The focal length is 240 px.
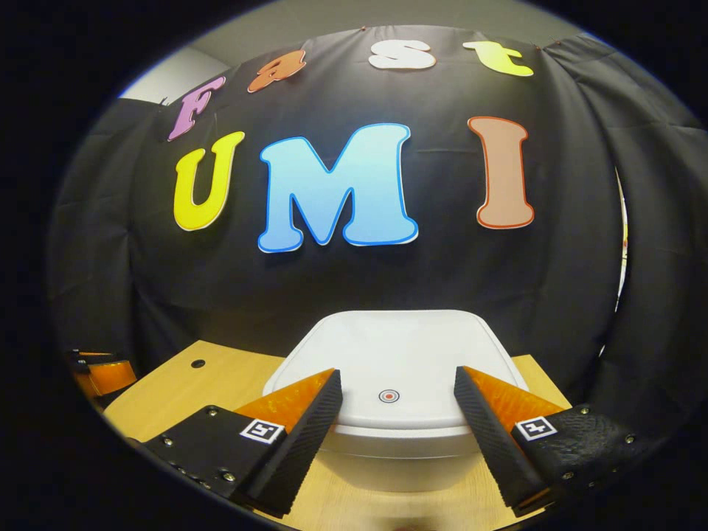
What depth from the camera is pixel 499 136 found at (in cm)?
37.2

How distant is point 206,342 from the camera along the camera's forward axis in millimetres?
665

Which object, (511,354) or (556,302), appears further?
(511,354)

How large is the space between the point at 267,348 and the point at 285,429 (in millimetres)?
590

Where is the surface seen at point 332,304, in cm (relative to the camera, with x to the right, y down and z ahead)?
(-4.7, 9.7, 51.0)

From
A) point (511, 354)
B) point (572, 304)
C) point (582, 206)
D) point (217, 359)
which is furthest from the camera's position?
point (217, 359)

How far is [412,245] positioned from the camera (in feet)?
1.474

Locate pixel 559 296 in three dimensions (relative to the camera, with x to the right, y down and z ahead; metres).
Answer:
(0.486, 0.084, 0.401)

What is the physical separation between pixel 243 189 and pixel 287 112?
9.98 inches

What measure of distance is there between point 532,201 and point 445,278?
283 mm

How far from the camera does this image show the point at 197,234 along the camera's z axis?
22.28 inches

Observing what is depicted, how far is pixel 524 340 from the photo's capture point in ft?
1.491

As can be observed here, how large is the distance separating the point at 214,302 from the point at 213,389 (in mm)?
276

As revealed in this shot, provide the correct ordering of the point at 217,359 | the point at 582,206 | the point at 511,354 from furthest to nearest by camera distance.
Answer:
the point at 217,359 → the point at 511,354 → the point at 582,206

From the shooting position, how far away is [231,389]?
0.440 meters

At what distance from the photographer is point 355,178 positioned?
44.3cm

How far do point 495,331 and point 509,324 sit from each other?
0.040 meters

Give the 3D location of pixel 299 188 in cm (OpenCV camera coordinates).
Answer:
(-12.3, -18.5, 47.4)

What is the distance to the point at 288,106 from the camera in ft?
1.553

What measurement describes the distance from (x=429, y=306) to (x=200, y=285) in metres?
0.633

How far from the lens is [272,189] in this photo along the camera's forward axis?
492mm

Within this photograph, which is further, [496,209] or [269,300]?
[269,300]

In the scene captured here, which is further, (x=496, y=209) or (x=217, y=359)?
(x=217, y=359)
